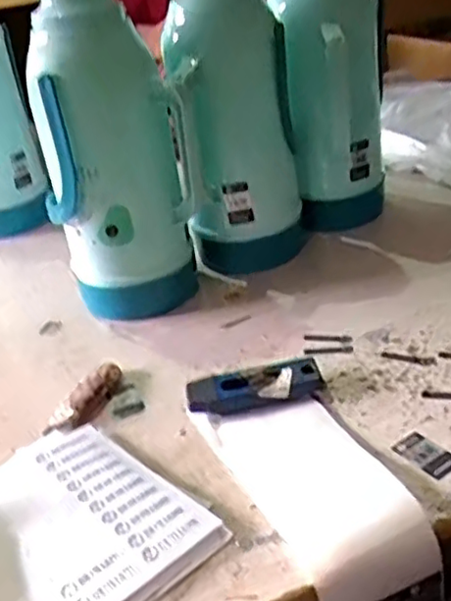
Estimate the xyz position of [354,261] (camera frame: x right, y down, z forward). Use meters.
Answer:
(0.198, -0.059, 1.013)

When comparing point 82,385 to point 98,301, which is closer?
point 82,385

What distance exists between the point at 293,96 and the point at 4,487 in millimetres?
624

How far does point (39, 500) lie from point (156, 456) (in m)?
0.114

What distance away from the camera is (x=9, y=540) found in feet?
1.751

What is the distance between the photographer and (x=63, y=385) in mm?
748

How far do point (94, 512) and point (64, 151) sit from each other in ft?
1.313

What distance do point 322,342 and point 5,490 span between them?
0.365m

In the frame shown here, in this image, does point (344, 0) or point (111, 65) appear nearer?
point (111, 65)

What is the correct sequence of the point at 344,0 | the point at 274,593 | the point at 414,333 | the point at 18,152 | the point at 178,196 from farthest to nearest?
the point at 18,152 → the point at 344,0 → the point at 178,196 → the point at 414,333 → the point at 274,593

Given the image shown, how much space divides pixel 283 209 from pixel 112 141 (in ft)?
0.974

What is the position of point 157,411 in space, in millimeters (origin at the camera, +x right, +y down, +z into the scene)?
(-71, 116, 693)

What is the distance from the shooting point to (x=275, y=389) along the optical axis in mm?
655

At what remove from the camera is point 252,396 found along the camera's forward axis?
0.654 m

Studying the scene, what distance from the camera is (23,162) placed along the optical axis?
1111 mm

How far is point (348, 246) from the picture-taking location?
1.001 metres

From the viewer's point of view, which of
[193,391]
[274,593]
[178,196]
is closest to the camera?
[274,593]

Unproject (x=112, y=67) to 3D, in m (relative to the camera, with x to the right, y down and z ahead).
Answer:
(-0.126, -0.259, 0.753)

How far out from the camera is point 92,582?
1.596 feet

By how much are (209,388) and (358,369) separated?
161mm

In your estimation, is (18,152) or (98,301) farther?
(18,152)

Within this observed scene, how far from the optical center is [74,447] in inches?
24.85

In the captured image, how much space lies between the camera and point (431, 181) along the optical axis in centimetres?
113.7
